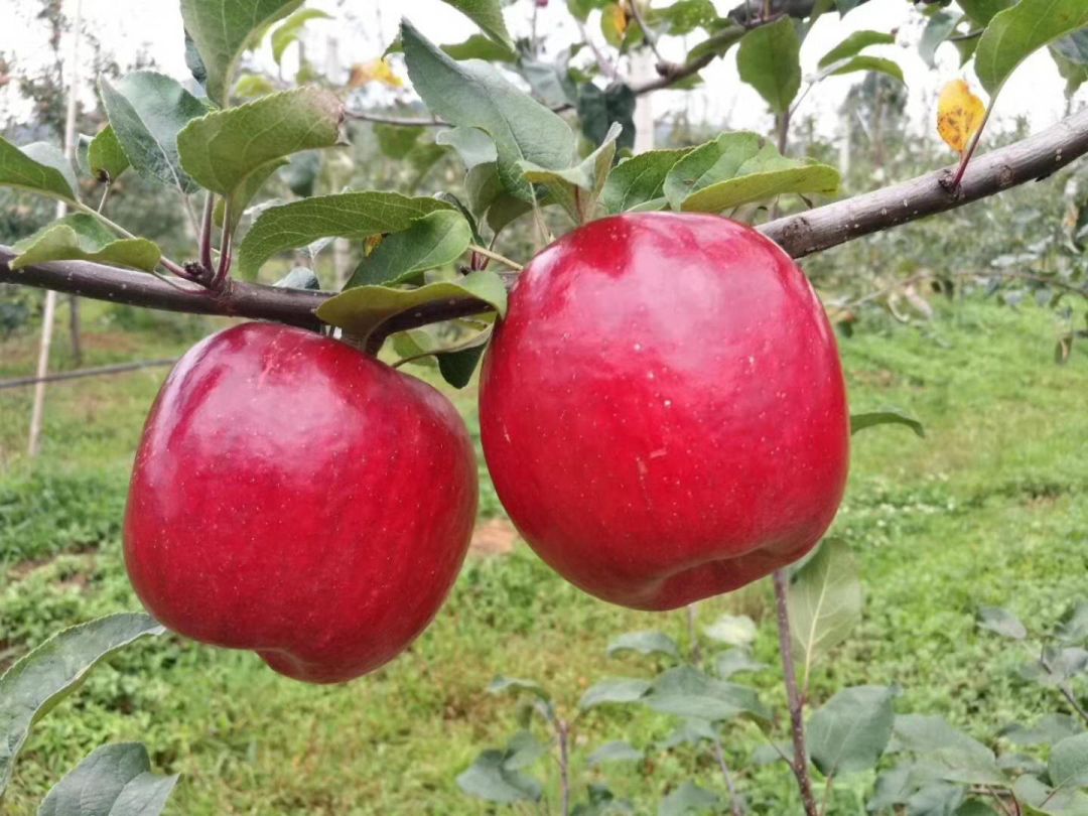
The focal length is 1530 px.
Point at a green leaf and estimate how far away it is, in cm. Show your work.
Location: (328, 223)
Edge pixels: (240, 245), (448, 204)
Size in the image = √((448 - 240)² + (245 - 204)²) = 212 px
Physical size ≈ 5.2 cm
Depth = focal length · physical size / size in the image = 1530 · 5.2 / 212 = 37.5 cm
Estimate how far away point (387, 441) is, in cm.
38.5
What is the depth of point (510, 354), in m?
0.366
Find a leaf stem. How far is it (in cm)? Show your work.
Location: (971, 147)
Edge pixels: (952, 190), (995, 95)
Size in the image = √((995 - 952)² + (190 - 95)²) = 104 px
Physical size ≈ 2.8 cm
Depth = focal length · physical size / size in the image = 1530 · 2.8 / 104 = 41.2 cm
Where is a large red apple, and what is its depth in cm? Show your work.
Location: (666, 409)
Edge pixels: (640, 217), (689, 601)
Size in the image = √((689 - 640)² + (601 - 217)²) = 387 px
Physical size ≈ 9.1 cm
Depth = focal length · physical size / size in the image = 1530 · 9.1 / 387 = 36.0 cm
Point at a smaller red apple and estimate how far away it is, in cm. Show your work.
Location: (297, 503)
Edge pixels: (160, 398), (437, 607)
Size in the image = √((437 - 160)² + (607 - 398)²) = 347 px
Physical size ≈ 8.7 cm
Depth = focal length · physical size / size in the image = 1530 · 8.7 / 347 = 38.4 cm
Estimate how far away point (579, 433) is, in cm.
35.7
